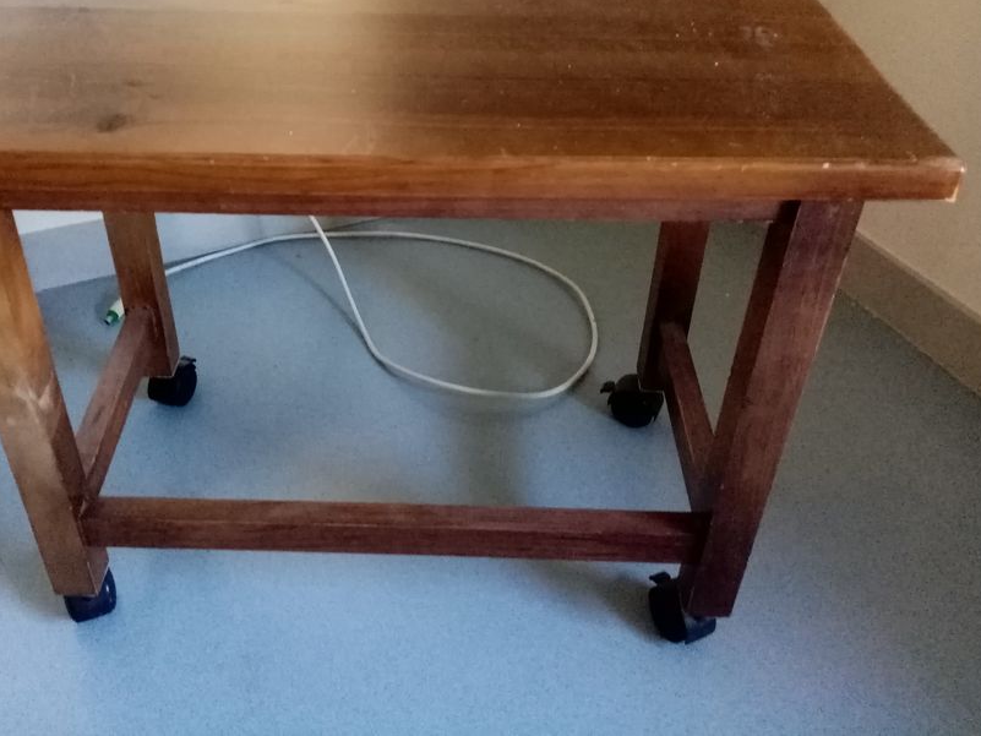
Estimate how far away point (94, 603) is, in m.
0.914
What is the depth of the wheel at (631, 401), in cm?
113.2
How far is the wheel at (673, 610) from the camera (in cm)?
91.3
